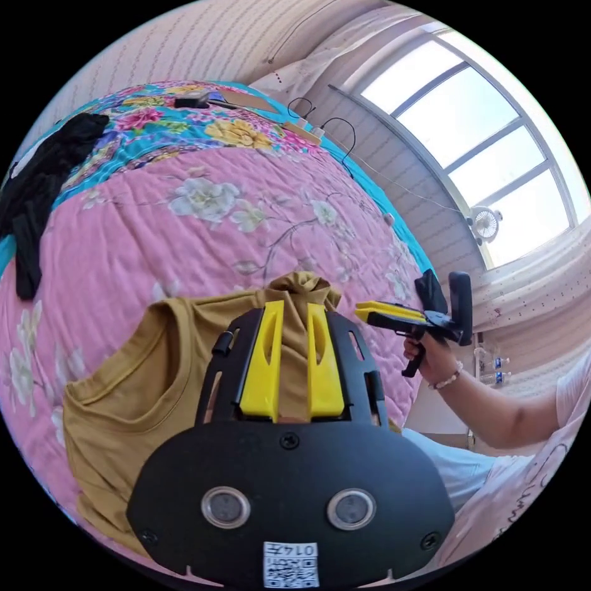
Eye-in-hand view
nearer of point column 416, row 412 and point column 171, row 400 - Point column 171, row 400.
depth reading for point column 261, row 208 - 36.5 centimetres.
dist point column 163, row 375 to point column 416, row 412 - 182.2 centimetres.
depth of point column 166, row 206 - 25.3 centimetres.
point column 163, row 375 camera distance - 18.5 centimetres.
point column 320, row 407 observed depth - 5.9 centimetres.
point column 232, row 316 z-depth - 26.0 centimetres.
